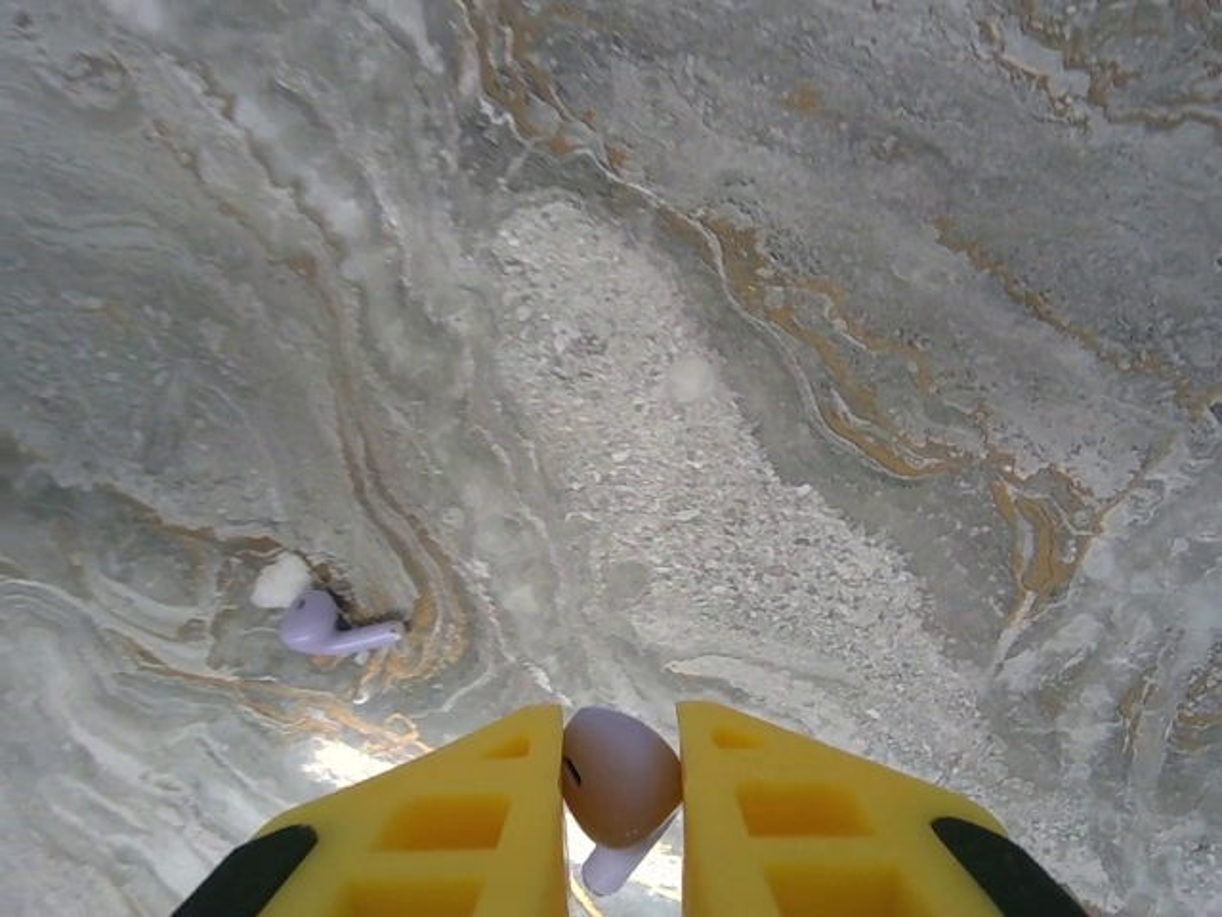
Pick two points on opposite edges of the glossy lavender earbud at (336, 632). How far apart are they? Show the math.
Physical span: about 2.6 cm
Edges: (288, 611), (375, 649)
Span in pixels = sqrt((375 - 288)^2 + (649 - 611)^2) = 95 px
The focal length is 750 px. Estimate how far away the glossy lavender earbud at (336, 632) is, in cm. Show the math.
Distance from the camera = focal length * physical span / span in pixels = 750 * 2.6 / 95 = 20.5 cm
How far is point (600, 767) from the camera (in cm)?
8.6
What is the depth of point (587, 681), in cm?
19.7
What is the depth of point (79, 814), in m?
0.223
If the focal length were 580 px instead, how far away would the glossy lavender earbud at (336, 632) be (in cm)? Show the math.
Distance from the camera = focal length * physical span / span in pixels = 580 * 2.6 / 95 = 15.9 cm
